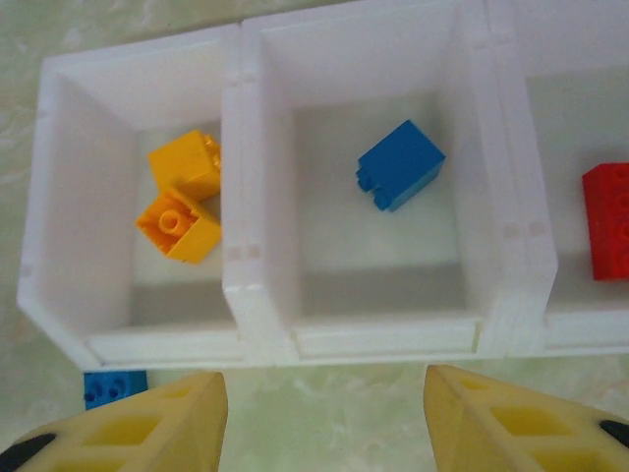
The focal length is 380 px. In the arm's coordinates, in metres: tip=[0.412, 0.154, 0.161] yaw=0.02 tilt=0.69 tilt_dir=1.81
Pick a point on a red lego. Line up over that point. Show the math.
Red lego: pixel (604, 221)
Where the gripper would land: (362, 354)
Error right in the image ≈ 0.133 m
Error up in the image ≈ 0.065 m
Image right, in the arm's axes = (cos(yaw), sin(yaw)) = (cos(0.02), sin(0.02)) = (1.000, 0.020)
Image up, in the arm's axes = (-sin(yaw), cos(yaw)) = (-0.020, 1.000)
Move = error right × image right + error up × image up = 0.133 × (1.000, 0.020) + 0.065 × (-0.020, 1.000) = (0.132, 0.068) m
Target = tip + move = (0.412, 0.154) + (0.132, 0.068) = (0.544, 0.222) m
Distance to move = √(0.132² + 0.068²) = 0.148 m
Lined up before moving (within 0.02 m)? 0.148 ≥ 0.02, so no
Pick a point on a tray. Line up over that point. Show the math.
Tray: pixel (236, 285)
Where the gripper would land: (362, 354)
Error right in the image ≈ -0.052 m
Error up in the image ≈ 0.033 m
Image right, in the arm's axes = (cos(yaw), sin(yaw)) = (cos(0.02), sin(0.02)) = (1.000, 0.020)
Image up, in the arm's axes = (-sin(yaw), cos(yaw)) = (-0.020, 1.000)
Move = error right × image right + error up × image up = -0.052 × (1.000, 0.020) + 0.033 × (-0.020, 1.000) = (-0.053, 0.032) m
Target = tip + move = (0.412, 0.154) + (-0.053, 0.032) = (0.359, 0.186) m
Distance to move = √((-0.053)² + 0.032²) = 0.062 m
Lined up before moving (within 0.02 m)? 0.062 ≥ 0.02, so no
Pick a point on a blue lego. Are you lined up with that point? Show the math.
Blue lego: pixel (400, 164)
Where the gripper would land: (362, 354)
Error right in the image ≈ 0.026 m
Error up in the image ≈ 0.102 m
Image right, in the arm's axes = (cos(yaw), sin(yaw)) = (cos(0.02), sin(0.02)) = (1.000, 0.020)
Image up, in the arm's axes = (-sin(yaw), cos(yaw)) = (-0.020, 1.000)
Move = error right × image right + error up × image up = 0.026 × (1.000, 0.020) + 0.102 × (-0.020, 1.000) = (0.024, 0.103) m
Target = tip + move = (0.412, 0.154) + (0.024, 0.103) = (0.436, 0.257) m
Distance to move = √(0.024² + 0.103²) = 0.106 m
Lined up (within 0.02 m)? 0.106 ≥ 0.02, so no
